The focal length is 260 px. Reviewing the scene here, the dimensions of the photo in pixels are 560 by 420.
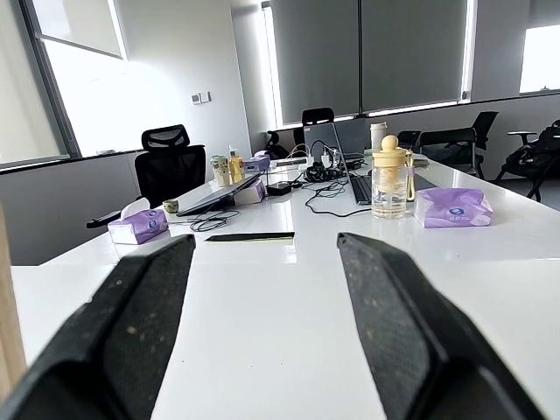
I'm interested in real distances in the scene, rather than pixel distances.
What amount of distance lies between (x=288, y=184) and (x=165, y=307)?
973mm

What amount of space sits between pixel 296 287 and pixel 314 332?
0.10 m

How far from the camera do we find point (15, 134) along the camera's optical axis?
1.44 metres

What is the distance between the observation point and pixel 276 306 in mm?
375

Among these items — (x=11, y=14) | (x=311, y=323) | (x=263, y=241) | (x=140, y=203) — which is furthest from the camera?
(x=11, y=14)

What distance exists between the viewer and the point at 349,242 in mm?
92

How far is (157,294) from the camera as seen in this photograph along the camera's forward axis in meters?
0.07

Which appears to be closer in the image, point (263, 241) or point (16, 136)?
point (263, 241)

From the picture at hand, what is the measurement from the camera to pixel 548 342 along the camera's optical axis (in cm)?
26.2

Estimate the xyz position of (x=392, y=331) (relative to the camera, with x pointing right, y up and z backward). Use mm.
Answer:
(29, -26, -64)

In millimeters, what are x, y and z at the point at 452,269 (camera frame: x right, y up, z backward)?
(276, -67, -405)

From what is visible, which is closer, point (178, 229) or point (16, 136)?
point (178, 229)

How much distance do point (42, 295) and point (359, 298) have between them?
62.3 centimetres

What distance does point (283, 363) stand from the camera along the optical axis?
0.934ft

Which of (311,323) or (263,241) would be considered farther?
(263,241)

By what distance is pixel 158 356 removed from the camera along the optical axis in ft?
0.24

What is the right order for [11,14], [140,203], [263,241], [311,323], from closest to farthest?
1. [311,323]
2. [263,241]
3. [140,203]
4. [11,14]

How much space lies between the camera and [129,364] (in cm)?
6.2

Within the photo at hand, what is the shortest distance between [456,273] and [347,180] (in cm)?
70.5

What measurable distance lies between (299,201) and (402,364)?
0.83 m

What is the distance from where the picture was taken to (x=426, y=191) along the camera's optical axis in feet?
1.89

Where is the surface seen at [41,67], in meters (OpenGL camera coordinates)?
(-1.373, 0.941, -1.560)

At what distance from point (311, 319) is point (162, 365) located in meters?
0.29
